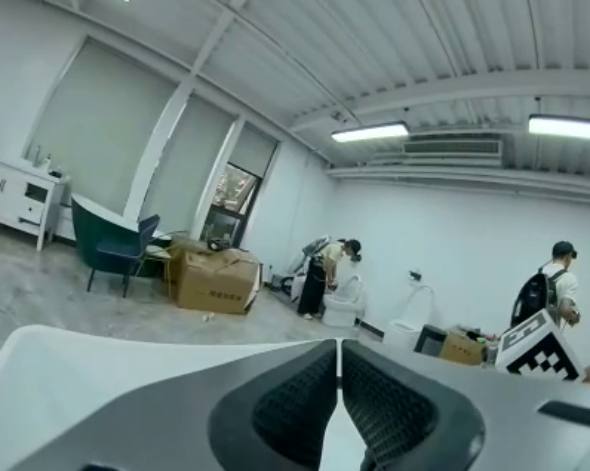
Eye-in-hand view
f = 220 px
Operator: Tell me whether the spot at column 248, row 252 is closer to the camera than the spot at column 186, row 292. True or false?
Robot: False.
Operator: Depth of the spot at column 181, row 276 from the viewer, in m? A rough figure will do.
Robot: 2.3
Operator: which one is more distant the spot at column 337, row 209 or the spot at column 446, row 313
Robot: spot at column 337, row 209
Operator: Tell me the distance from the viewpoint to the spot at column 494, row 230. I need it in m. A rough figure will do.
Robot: 2.2
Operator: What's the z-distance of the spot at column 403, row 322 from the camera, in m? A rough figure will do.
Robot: 2.5
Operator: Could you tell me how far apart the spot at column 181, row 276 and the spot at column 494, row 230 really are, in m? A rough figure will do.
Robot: 3.9
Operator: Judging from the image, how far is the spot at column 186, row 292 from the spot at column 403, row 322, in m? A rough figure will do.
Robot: 2.6
